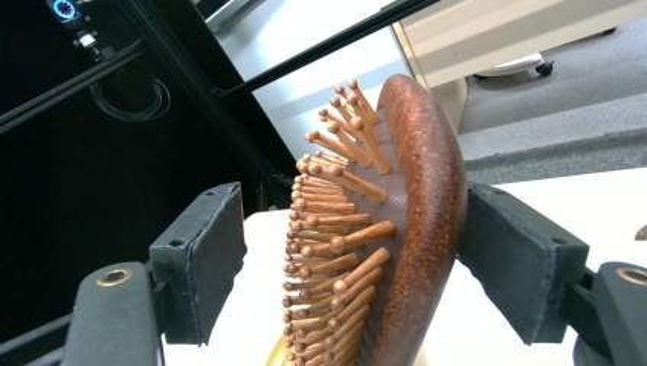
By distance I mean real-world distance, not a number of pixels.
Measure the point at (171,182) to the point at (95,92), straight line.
That's roughly 41.5 centimetres.
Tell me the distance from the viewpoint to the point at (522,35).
The camera is 107.4 centimetres from the point at (522,35).
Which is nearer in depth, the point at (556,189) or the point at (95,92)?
Should be the point at (556,189).
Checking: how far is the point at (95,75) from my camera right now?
The point at (95,75) sits about 114.5 centimetres away.
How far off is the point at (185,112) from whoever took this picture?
Around 139.4 centimetres.
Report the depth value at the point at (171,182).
The depth is 134.6 centimetres.
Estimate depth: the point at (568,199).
The depth is 29.4 centimetres.
